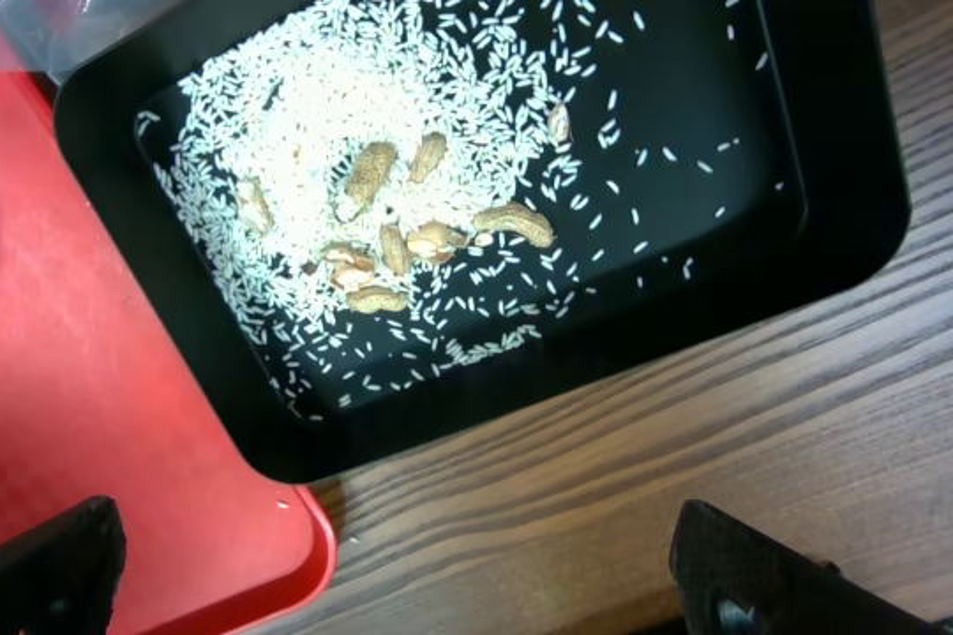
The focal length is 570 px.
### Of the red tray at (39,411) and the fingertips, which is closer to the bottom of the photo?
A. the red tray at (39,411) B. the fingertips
B.

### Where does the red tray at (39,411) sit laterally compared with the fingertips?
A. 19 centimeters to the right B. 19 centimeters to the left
B.

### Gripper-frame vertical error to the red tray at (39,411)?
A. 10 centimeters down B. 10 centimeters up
A.

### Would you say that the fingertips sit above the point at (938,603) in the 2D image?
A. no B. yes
B.

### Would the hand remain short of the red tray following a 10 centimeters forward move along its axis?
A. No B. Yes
B.

